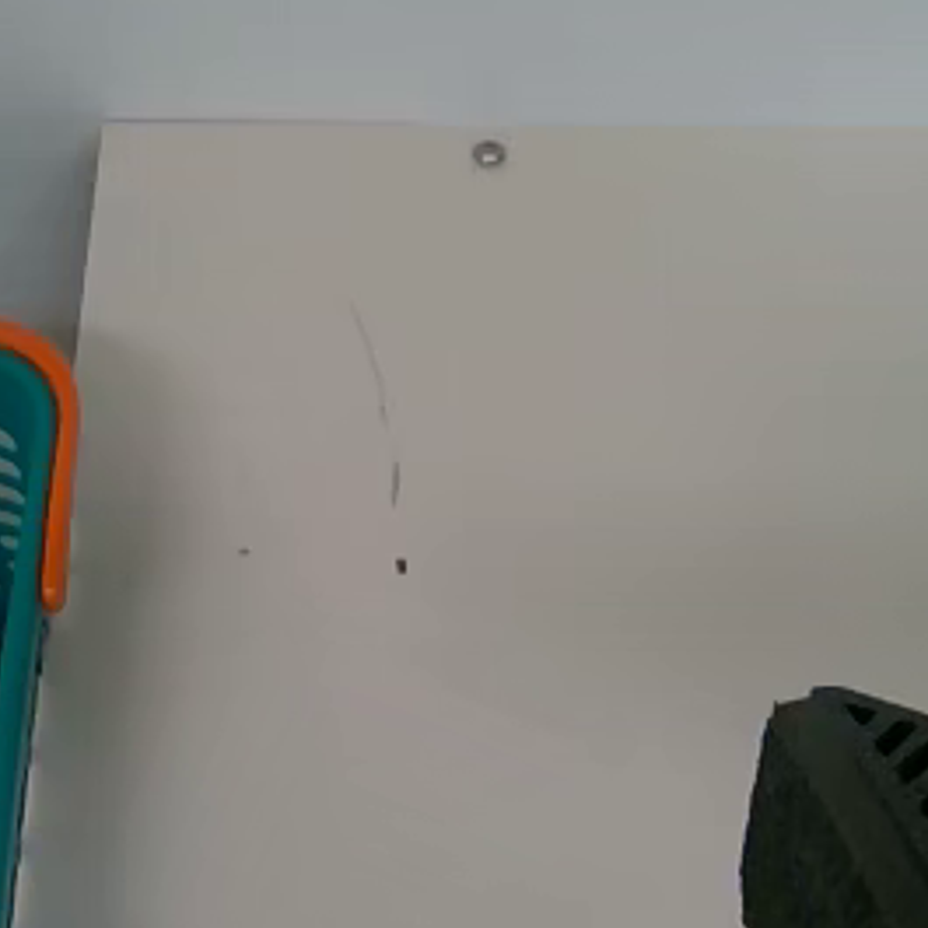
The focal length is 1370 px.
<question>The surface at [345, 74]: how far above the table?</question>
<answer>About 2.8 cm</answer>
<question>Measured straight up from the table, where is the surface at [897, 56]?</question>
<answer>About 3.8 cm</answer>
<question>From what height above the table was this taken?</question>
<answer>About 44.4 cm</answer>
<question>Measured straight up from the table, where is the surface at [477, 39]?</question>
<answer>About 4.6 cm</answer>
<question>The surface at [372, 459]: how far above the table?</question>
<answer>About 0.0 cm</answer>
